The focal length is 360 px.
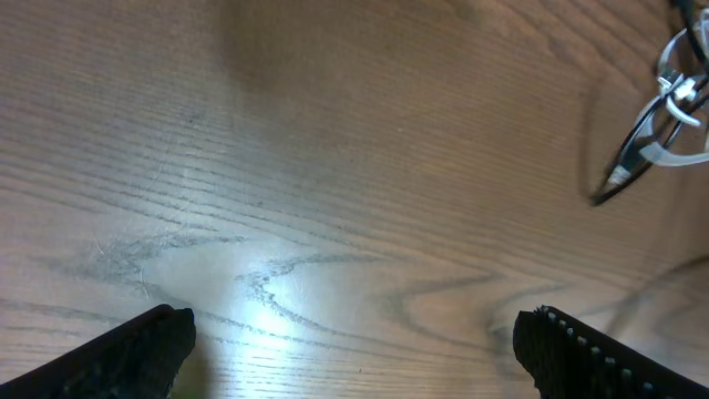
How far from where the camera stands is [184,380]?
270mm

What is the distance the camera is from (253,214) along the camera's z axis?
24.6 cm

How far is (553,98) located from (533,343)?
0.793ft

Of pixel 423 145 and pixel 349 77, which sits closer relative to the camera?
pixel 349 77

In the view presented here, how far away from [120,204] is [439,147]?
0.712 ft

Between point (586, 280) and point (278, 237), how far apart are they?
30.2cm

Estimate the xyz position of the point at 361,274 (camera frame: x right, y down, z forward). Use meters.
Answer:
(0.004, 0.058, 0.282)

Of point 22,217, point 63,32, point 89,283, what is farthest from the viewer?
point 89,283

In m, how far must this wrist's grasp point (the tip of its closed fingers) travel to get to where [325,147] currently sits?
0.166

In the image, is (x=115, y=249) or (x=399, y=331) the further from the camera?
(x=399, y=331)

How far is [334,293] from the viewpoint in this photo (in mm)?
281

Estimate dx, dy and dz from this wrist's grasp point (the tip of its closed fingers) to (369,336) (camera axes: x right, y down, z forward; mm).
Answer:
(12, 81, 207)

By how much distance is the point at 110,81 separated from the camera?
20.1 cm

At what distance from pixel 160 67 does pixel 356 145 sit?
127 mm

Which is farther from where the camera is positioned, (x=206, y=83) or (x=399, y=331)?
(x=399, y=331)

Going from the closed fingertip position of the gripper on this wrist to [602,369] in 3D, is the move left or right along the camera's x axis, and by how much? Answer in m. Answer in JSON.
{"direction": "right", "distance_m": 0.049}

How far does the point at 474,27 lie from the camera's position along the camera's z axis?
0.246m

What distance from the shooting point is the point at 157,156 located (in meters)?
0.220

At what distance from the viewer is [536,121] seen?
0.282m

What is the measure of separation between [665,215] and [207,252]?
42.2 centimetres

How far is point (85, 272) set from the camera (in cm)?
22.8

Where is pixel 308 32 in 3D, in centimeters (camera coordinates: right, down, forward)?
(-3.0, -10.3, 22.1)

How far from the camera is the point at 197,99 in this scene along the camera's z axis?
216 millimetres

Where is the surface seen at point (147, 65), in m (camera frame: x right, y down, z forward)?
(-0.119, -0.076, 0.204)

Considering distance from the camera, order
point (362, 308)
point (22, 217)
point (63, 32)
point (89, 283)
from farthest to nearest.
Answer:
point (362, 308) > point (89, 283) > point (22, 217) > point (63, 32)

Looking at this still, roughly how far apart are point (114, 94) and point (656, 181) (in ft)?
1.453

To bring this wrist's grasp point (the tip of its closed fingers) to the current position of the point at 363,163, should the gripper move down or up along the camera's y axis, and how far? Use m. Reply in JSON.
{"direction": "up", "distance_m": 0.059}
